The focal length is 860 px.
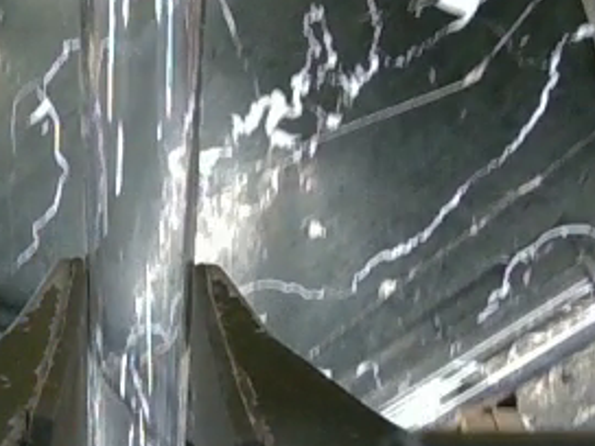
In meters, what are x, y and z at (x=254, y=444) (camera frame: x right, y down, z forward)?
(-0.004, 0.019, 0.073)

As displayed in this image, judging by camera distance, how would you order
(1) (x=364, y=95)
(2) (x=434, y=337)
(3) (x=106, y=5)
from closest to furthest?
1. (3) (x=106, y=5)
2. (1) (x=364, y=95)
3. (2) (x=434, y=337)

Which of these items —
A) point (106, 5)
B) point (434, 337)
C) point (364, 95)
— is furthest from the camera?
point (434, 337)

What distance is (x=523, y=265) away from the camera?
250mm

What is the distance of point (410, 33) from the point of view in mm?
232

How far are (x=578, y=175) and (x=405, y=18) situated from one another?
0.202ft

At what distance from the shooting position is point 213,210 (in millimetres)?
254

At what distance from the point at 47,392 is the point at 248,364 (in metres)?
0.02

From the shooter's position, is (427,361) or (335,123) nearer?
(335,123)

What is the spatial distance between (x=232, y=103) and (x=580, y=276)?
106 millimetres

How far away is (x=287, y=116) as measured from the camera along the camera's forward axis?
24.2 centimetres

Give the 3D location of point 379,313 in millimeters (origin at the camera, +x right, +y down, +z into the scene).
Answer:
(23, 26, 260)

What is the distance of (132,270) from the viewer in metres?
0.13

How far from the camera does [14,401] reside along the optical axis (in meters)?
0.08

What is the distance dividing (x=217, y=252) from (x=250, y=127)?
0.131 feet

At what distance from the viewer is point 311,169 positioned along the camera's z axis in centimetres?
24.7

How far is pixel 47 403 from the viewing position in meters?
0.08

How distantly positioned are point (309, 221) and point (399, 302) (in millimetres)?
35

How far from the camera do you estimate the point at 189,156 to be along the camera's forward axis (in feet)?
0.41

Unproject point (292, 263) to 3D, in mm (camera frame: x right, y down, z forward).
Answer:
(-2, 12, 257)

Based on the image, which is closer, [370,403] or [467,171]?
[467,171]

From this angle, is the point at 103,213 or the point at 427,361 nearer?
the point at 103,213

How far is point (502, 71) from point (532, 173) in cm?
2.9
